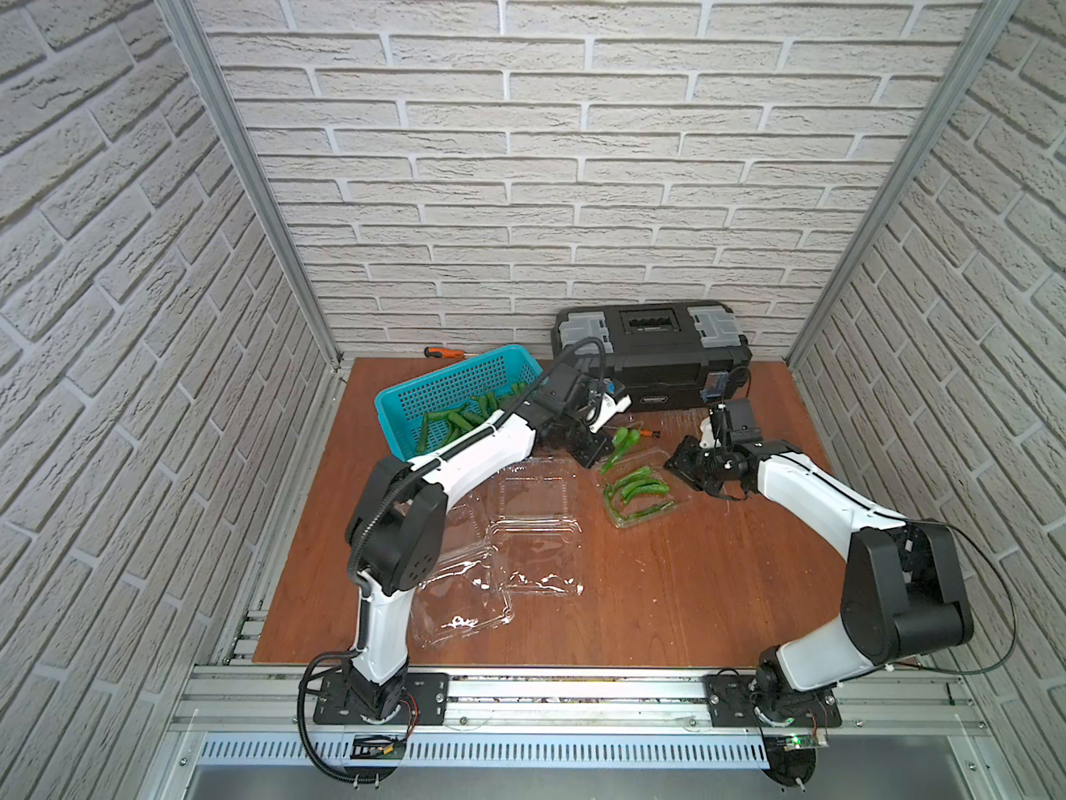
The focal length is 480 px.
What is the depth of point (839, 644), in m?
0.54
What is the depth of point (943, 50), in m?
0.76
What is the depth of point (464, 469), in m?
0.56
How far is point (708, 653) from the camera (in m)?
0.81
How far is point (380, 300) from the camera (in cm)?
114.8
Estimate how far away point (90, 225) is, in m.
0.58
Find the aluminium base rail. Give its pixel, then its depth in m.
(492, 720), 0.743 m
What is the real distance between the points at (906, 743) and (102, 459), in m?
1.24
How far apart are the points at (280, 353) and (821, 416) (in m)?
1.25
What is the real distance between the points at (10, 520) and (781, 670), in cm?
92.4
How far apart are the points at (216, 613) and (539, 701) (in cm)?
57.1
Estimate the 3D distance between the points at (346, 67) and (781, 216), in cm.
84.2
